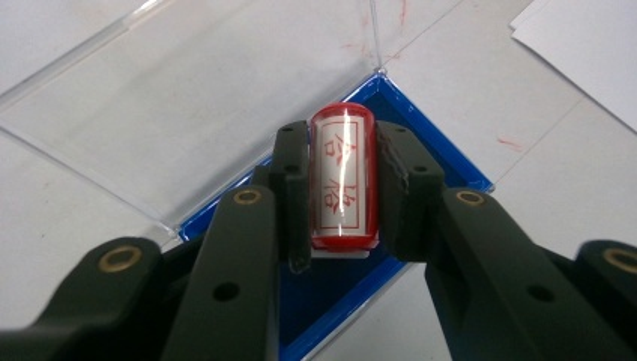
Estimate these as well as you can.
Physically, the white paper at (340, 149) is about 4 cm in length.
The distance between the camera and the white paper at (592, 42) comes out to 19 cm.
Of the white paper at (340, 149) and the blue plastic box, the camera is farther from the blue plastic box.
